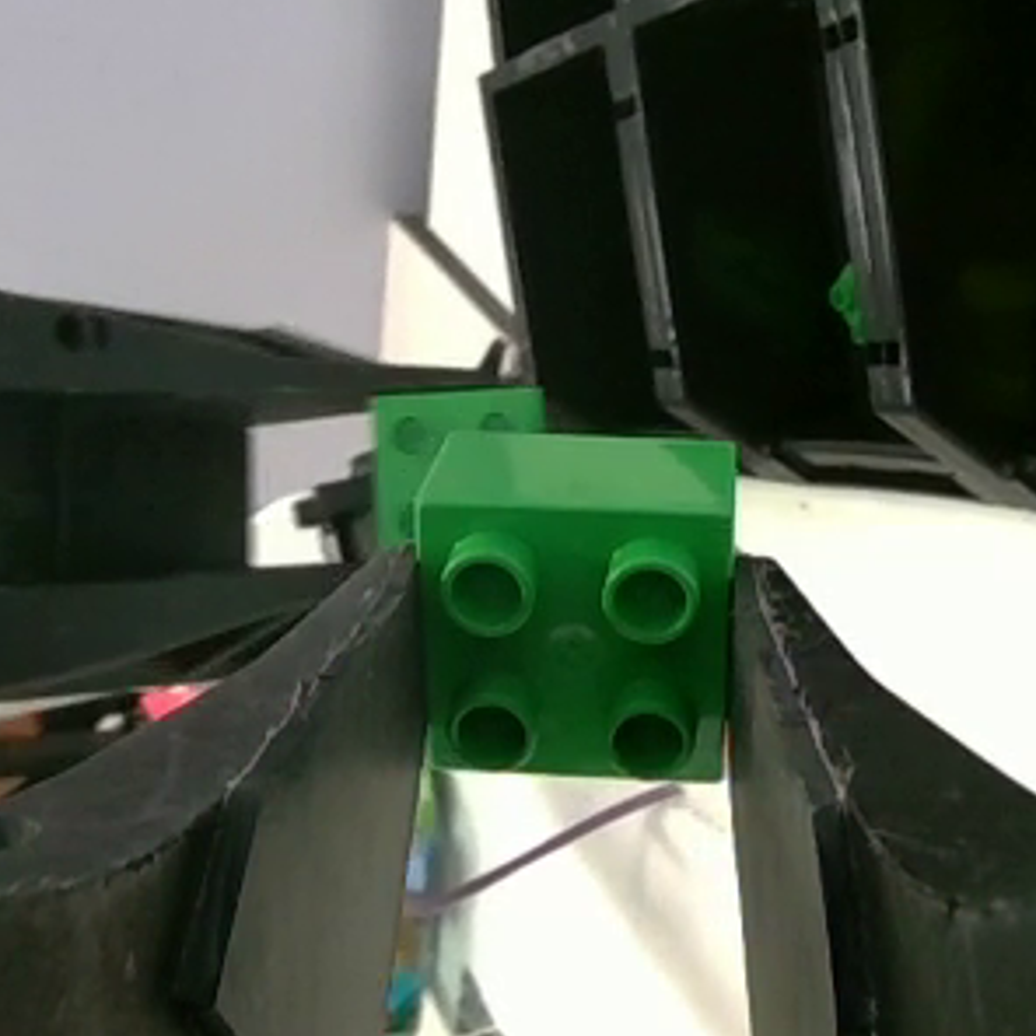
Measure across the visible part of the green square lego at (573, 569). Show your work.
True size ≈ 3.8 cm
Edges: (565, 775), (579, 439)
Apparent size = √((579 − 565)² + (775 − 439)²) = 336 px
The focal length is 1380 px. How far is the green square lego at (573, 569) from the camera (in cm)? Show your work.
Distance from the camera = focal length × true size / apparent size = 1380 × 3.8 / 336 = 15.6 cm
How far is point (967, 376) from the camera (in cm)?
39.0
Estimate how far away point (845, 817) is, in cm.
7.7
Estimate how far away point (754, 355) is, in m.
0.500
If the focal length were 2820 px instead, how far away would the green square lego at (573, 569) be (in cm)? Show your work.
Distance from the camera = focal length × true size / apparent size = 2820 × 3.8 / 336 = 31.9 cm
